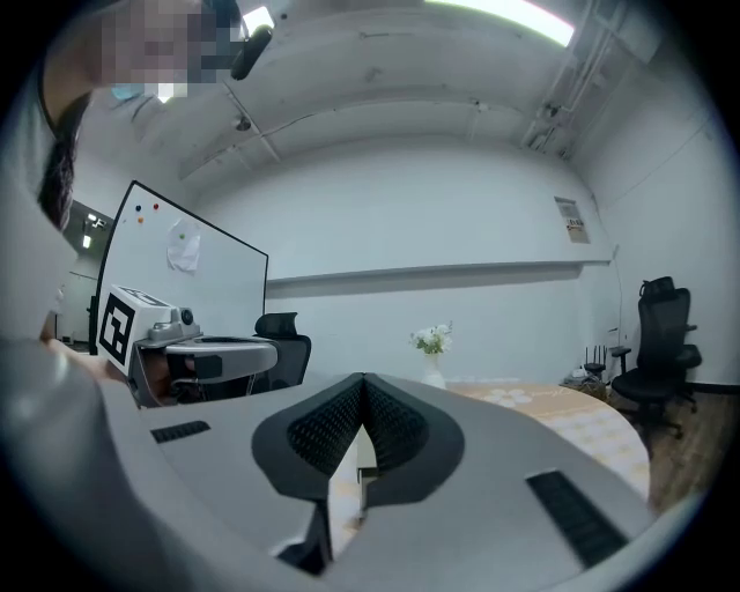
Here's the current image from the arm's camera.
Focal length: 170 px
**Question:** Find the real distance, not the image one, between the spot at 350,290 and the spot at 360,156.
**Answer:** approx. 140.6 cm

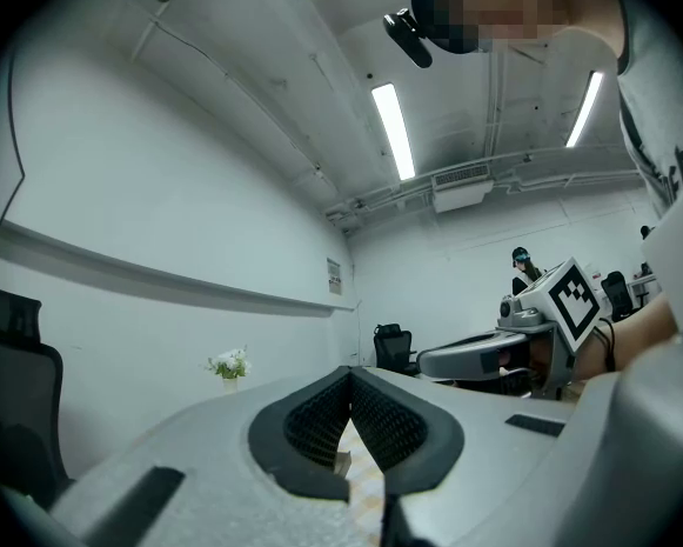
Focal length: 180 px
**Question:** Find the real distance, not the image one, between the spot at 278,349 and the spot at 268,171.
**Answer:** approx. 199.5 cm

